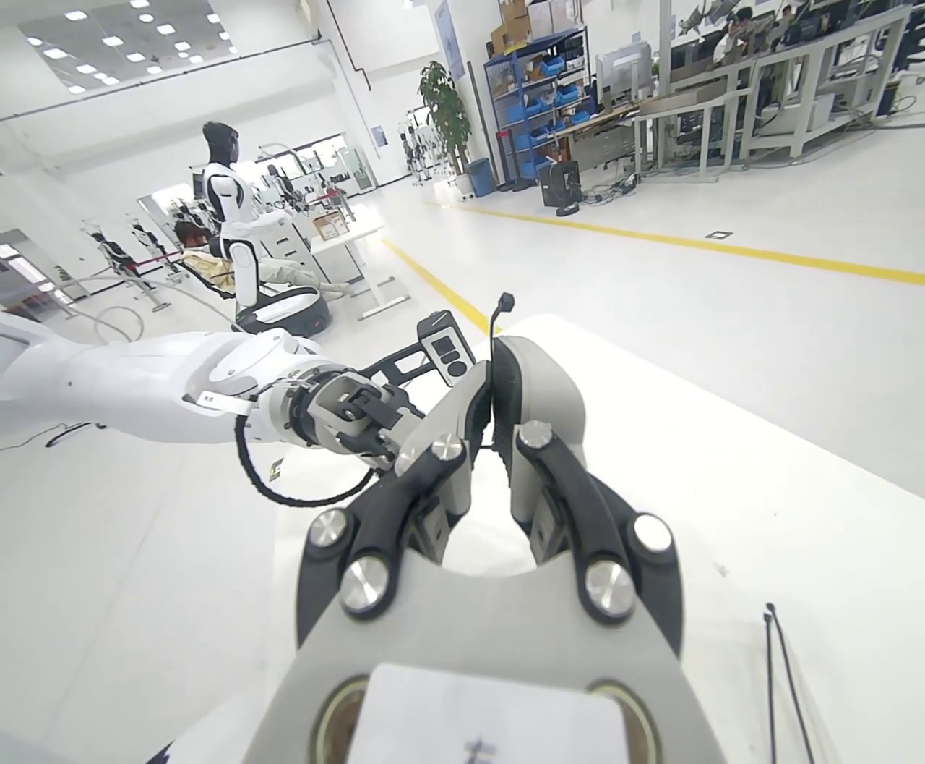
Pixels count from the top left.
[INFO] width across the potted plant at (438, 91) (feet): 1.7
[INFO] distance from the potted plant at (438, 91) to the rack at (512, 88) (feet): 3.7
